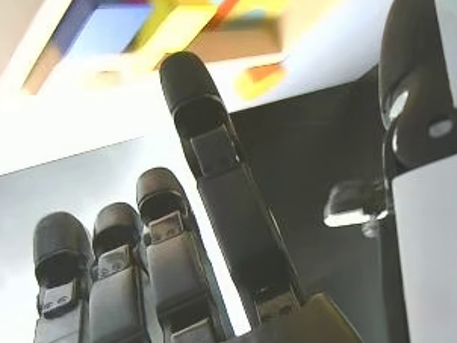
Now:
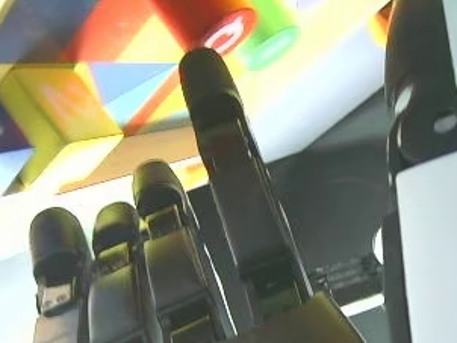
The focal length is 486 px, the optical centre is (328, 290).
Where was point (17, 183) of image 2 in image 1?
[134, 43]
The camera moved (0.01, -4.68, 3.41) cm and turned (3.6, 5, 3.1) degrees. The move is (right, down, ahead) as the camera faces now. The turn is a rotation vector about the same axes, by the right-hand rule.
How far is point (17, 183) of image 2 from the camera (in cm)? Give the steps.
In image 1: (134, 43)
Lens distortion: too large to triangulate
Estimated depth ≈ 14.5 cm
